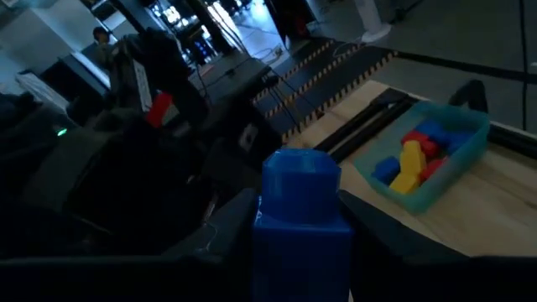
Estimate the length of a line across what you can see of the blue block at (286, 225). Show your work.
Real span ≈ 2.8 cm
Edge pixels: (253, 225), (347, 225)
Span in pixels = 347 − 253 = 94 px
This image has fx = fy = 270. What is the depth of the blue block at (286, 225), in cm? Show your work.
Distance = focal length × real span ÷ span in pixels = 270 × 2.8 ÷ 94 = 8.0 cm
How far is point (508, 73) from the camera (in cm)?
151.6
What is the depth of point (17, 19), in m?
3.932
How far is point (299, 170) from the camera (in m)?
0.084
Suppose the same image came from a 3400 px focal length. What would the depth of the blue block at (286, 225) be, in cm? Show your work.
Distance = focal length × real span ÷ span in pixels = 3400 × 2.8 ÷ 94 = 101.3 cm
